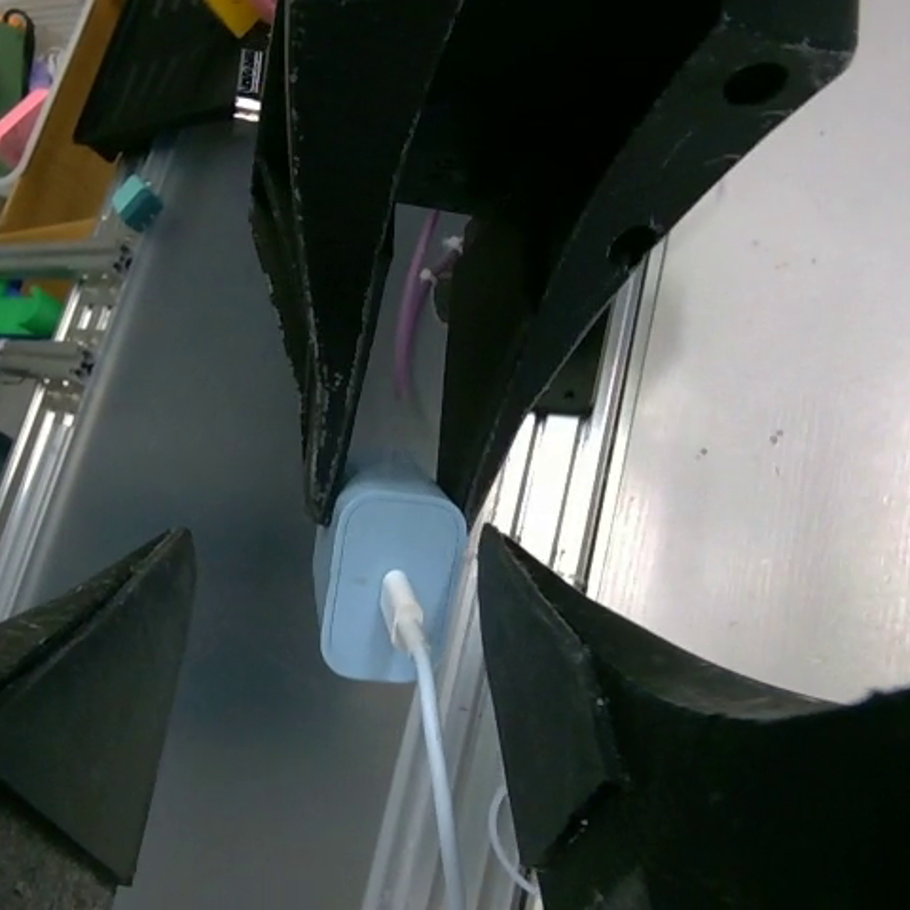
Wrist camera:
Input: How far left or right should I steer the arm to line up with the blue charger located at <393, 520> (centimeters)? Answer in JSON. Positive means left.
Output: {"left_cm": -1.2}
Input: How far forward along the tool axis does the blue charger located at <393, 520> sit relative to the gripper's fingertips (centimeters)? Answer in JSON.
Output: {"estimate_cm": 0.7}
